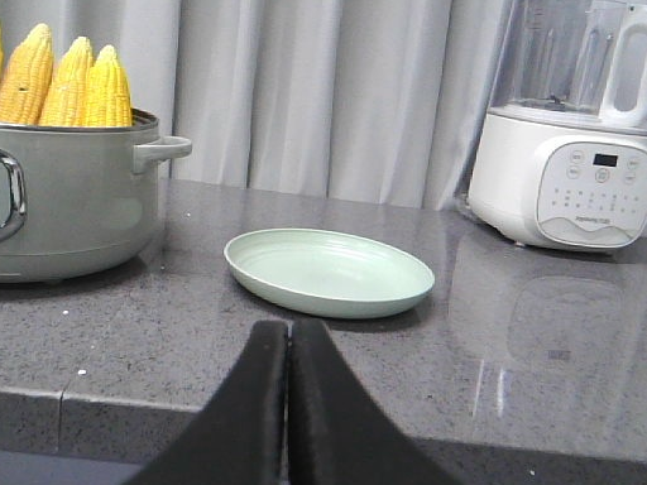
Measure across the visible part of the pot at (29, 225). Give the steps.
True size ≈ 12.0 cm
Edge pixels: (24, 280), (39, 127)
Size in pixels = √((39 - 24)² + (280 - 127)²) = 154 px
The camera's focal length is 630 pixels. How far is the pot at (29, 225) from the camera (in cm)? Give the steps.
Depth = focal length × true size / size in pixels = 630 × 12.0 / 154 = 49.1 cm
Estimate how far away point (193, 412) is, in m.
0.38
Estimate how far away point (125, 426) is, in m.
0.38
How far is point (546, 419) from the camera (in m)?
0.42
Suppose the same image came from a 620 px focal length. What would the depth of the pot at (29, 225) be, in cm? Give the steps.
Depth = focal length × true size / size in pixels = 620 × 12.0 / 154 = 48.3 cm
